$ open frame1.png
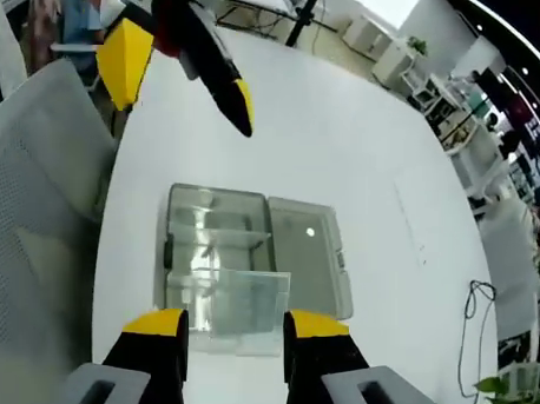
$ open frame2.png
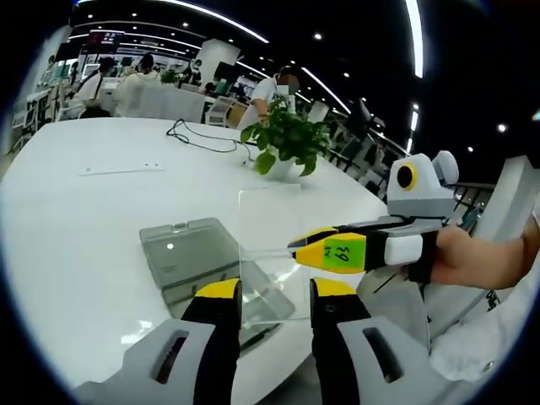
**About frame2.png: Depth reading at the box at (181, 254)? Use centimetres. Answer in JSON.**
{"answer_cm": 24.8}

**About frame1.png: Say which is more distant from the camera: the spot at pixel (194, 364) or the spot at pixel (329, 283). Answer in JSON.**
{"answer": "spot at pixel (329, 283)"}

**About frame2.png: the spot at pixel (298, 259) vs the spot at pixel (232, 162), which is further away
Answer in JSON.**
{"answer": "spot at pixel (232, 162)"}

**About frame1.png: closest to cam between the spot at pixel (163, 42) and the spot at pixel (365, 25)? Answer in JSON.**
{"answer": "spot at pixel (163, 42)"}

